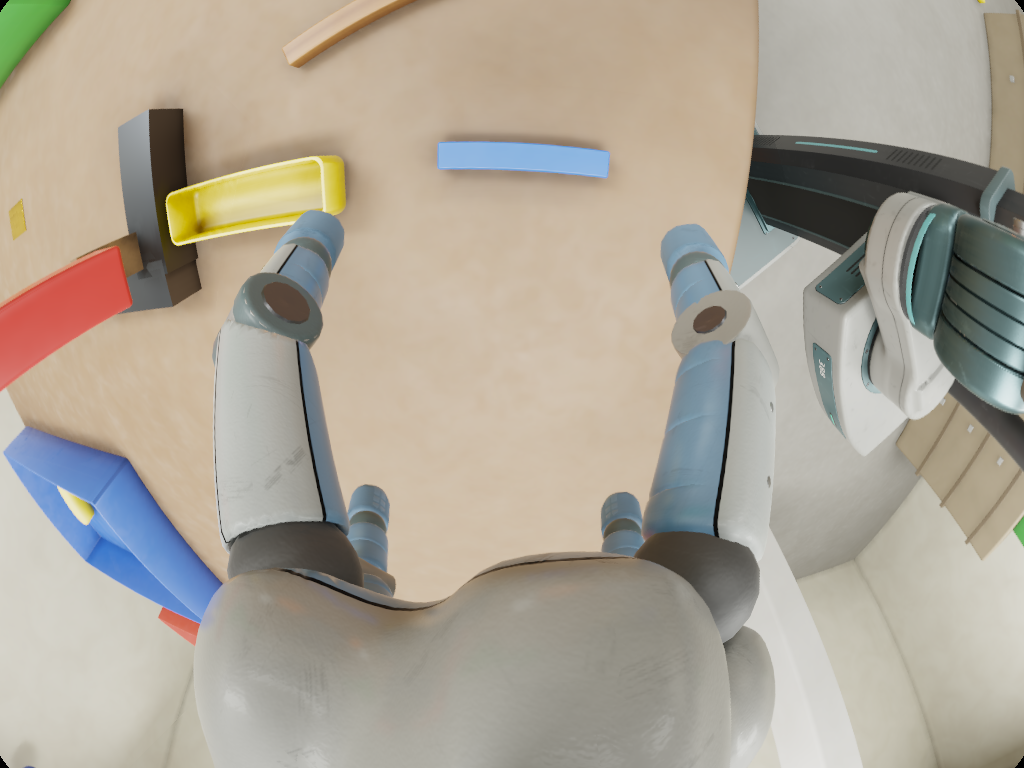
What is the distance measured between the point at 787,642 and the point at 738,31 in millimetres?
1734

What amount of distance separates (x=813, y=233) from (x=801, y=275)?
2.279 feet

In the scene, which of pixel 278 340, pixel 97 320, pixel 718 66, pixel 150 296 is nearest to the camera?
pixel 278 340

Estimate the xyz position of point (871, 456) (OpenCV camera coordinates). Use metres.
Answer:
(2.381, 0.480, 1.697)

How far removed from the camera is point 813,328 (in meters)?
0.349

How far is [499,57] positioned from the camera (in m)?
0.220

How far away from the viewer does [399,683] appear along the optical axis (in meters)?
0.028

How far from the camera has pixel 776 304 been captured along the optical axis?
1.178 meters

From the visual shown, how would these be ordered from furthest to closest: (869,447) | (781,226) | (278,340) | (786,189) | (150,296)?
(781,226) > (786,189) > (869,447) > (150,296) > (278,340)

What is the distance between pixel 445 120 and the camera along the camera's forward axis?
24.8 cm

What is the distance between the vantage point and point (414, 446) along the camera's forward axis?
1.398 ft

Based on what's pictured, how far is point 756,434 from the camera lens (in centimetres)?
5.4

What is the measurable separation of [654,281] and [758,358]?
0.286 metres

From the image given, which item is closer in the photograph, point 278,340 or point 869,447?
point 278,340

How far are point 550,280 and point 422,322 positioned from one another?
0.403ft

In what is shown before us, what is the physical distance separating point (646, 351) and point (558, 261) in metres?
0.128

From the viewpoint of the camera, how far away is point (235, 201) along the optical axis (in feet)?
0.867

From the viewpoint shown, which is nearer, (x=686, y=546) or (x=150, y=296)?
(x=686, y=546)

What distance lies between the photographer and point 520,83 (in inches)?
9.15

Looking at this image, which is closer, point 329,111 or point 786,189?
point 329,111

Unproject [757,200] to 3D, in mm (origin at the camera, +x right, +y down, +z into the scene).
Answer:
(607, -454, 731)

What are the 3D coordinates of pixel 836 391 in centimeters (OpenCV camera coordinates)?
(39.2, 0.9, 34.4)

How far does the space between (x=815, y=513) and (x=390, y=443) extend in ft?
9.381
